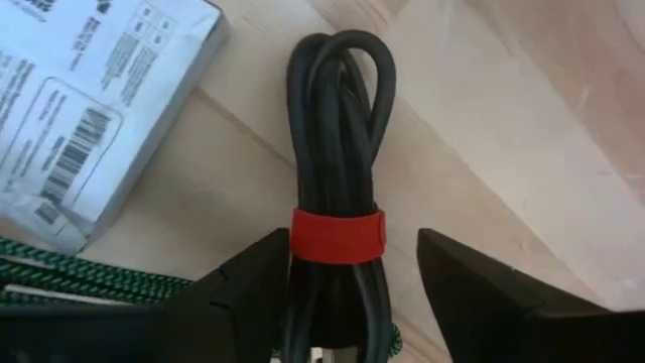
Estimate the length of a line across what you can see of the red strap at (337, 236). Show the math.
True size ≈ 2.9 cm
Edges: (290, 236), (385, 238)
Size in the image = √((385 − 290)² + (238 − 236)²) = 95 px
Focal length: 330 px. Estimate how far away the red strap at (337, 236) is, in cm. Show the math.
Depth = focal length × true size ÷ size in the image = 330 × 2.9 ÷ 95 = 10.1 cm
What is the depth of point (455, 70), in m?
0.121
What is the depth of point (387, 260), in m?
0.140
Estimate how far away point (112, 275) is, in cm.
10.3
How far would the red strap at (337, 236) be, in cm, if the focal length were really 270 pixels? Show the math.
Depth = focal length × true size ÷ size in the image = 270 × 2.9 ÷ 95 = 8.2 cm
